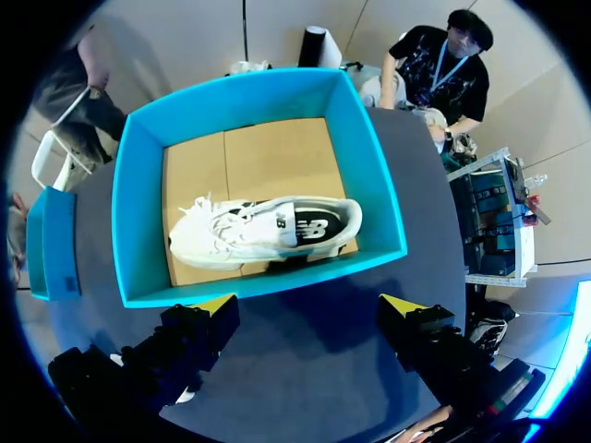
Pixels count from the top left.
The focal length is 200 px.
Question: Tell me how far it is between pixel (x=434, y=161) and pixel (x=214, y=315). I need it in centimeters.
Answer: roughly 55.3cm

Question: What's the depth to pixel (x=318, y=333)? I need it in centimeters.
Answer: roughly 32.0cm

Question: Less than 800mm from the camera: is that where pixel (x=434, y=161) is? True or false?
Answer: true

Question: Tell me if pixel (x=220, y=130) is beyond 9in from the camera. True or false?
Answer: true

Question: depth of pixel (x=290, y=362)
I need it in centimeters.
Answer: roughly 30.4cm

